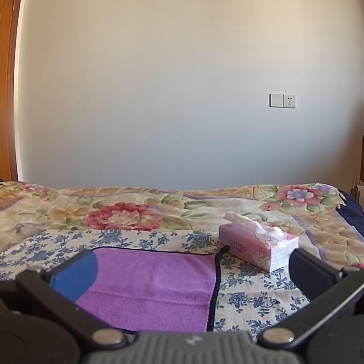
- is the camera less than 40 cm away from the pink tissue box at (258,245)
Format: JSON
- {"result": false}
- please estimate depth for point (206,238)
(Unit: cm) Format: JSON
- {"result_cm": 69.7}
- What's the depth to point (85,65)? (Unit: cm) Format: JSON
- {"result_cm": 184.1}
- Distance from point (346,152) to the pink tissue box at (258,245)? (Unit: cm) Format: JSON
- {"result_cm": 156.8}
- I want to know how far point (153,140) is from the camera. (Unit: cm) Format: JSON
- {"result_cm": 189.8}
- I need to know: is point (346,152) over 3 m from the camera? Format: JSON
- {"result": false}
